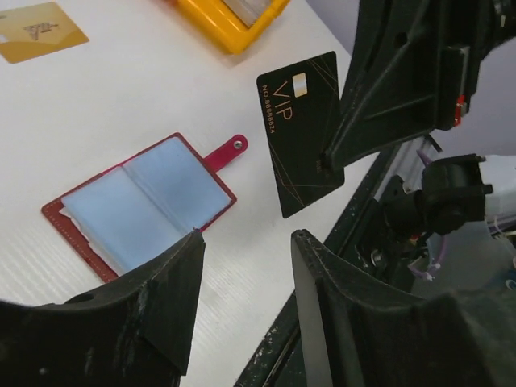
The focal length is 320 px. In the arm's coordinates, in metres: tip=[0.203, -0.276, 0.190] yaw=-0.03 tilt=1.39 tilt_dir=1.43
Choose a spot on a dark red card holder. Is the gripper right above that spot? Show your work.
Dark red card holder: at (235, 147)
Where the gripper would land: (153, 295)
Gap right in the picture ≈ 0.061 m
Gap up in the picture ≈ 0.168 m
Picture right, in the arm's axes = (cos(yaw), sin(yaw)) = (cos(-0.03), sin(-0.03)) = (1.000, -0.030)
Picture up, in the arm's axes = (-sin(yaw), cos(yaw)) = (0.030, 1.000)
Move = gap right × picture right + gap up × picture up = 0.061 × (1.000, -0.030) + 0.168 × (0.030, 1.000) = (0.066, 0.166) m
Goal = tip + move = (0.203, -0.276) + (0.066, 0.166) = (0.269, -0.110) m
Length of the move = √(0.066² + 0.166²) = 0.179 m
Lined up (within 0.02 m)? 0.179 ≥ 0.02, so no
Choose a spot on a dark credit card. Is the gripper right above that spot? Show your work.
Dark credit card: at (300, 92)
Where the gripper would land: (153, 295)
Gap right in the picture ≈ 0.015 m
Gap up in the picture ≈ 0.075 m
Picture right, in the arm's axes = (cos(yaw), sin(yaw)) = (cos(-0.03), sin(-0.03)) = (1.000, -0.030)
Picture up, in the arm's axes = (-sin(yaw), cos(yaw)) = (0.030, 1.000)
Move = gap right × picture right + gap up × picture up = 0.015 × (1.000, -0.030) + 0.075 × (0.030, 1.000) = (0.017, 0.075) m
Goal = tip + move = (0.203, -0.276) + (0.017, 0.075) = (0.220, -0.201) m
Length of the move = √(0.017² + 0.075²) = 0.077 m
Lined up (within 0.02 m)? 0.077 ≥ 0.02, so no
